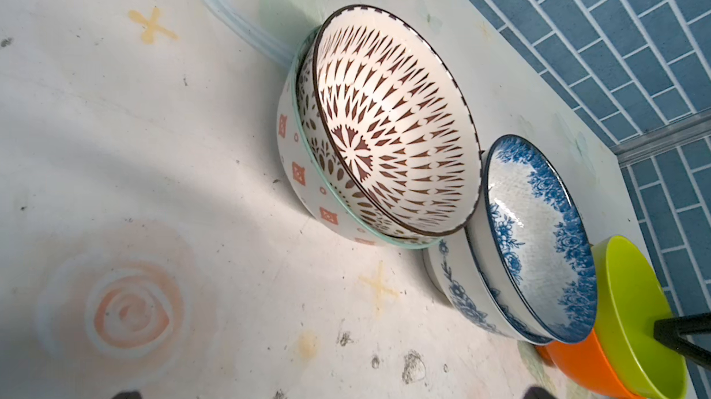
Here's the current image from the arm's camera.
Input: Tell the distance of the fingers tips to the patterned bowl @ (296, 164). Give it in millimeters. Reply in plain English.
Output: About 97 millimeters from the patterned bowl @ (296, 164).
